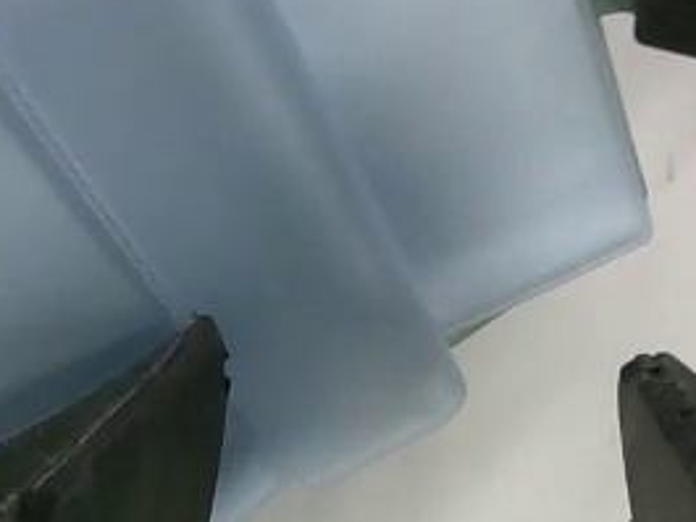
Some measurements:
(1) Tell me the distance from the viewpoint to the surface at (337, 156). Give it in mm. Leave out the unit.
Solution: 160
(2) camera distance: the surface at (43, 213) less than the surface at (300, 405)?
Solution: Yes.
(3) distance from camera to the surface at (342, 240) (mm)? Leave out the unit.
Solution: 163
